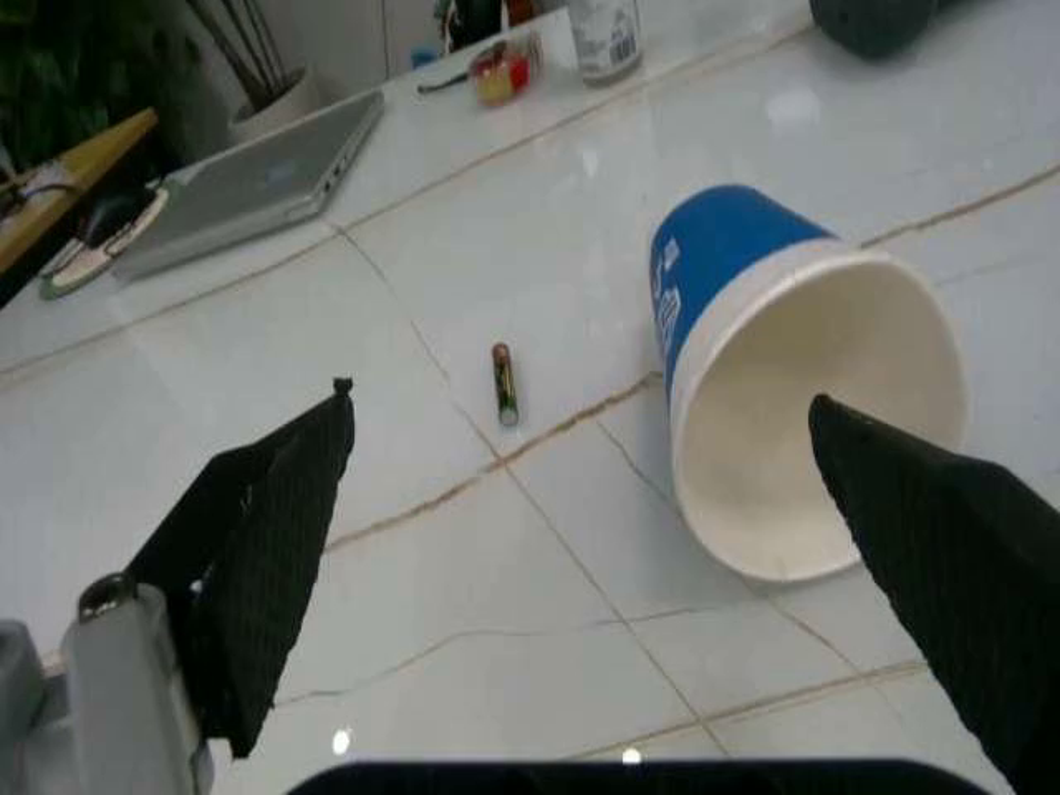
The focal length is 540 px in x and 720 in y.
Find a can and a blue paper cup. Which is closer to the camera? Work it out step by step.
Can: pixel (602, 42), depth ≈ 42.9 cm
Blue paper cup: pixel (774, 313), depth ≈ 15.8 cm
Comparison: 15.8 < 42.9
Answer: blue paper cup
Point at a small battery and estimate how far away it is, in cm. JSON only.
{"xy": [502, 356], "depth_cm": 28.9}
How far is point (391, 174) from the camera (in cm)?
51.2
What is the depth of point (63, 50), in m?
1.94
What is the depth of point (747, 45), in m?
0.40
